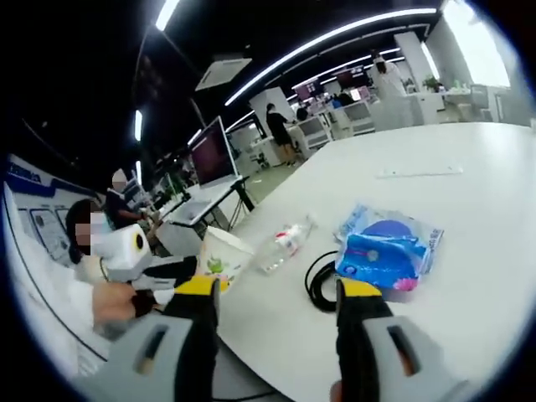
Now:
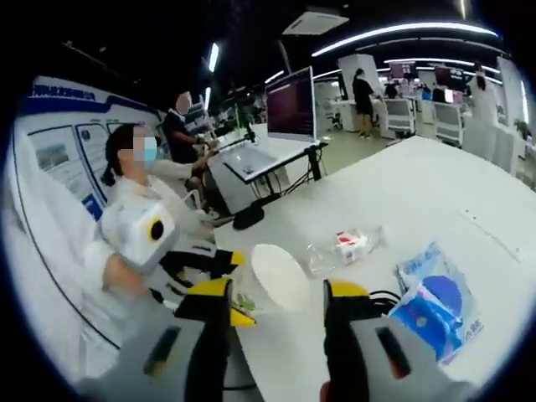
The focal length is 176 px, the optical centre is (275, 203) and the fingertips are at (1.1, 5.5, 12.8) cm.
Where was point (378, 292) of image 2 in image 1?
[322, 257]
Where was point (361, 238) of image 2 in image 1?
[292, 227]
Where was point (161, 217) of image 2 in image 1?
[140, 232]
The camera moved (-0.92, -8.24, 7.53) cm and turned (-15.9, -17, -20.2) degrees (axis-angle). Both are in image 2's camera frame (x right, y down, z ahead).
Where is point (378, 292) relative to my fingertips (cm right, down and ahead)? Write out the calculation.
In image 1: (322, 257)
Lens distortion: too large to triangulate
Depth by eye ~ 20.8 cm
Right of the camera ~ 15.5 cm
Down from the camera ~ 13.5 cm
Offset = (right, down, depth) - fingertips = (15.5, 13.5, 20.8) - (1.1, 5.5, 12.8) = (14.4, 8.0, 8.0) cm
If I closed now, would that point be between the fingertips? no
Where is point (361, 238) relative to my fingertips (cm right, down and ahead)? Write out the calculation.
In image 1: (292, 227)
Lens distortion: too large to triangulate
Depth by eye ~ 28.1 cm
Right of the camera ~ 15.1 cm
Down from the camera ~ 6.2 cm
Offset = (right, down, depth) - fingertips = (15.1, 6.2, 28.1) - (1.1, 5.5, 12.8) = (14.0, 0.7, 15.3) cm
If I closed now, would that point be between the fingertips? no
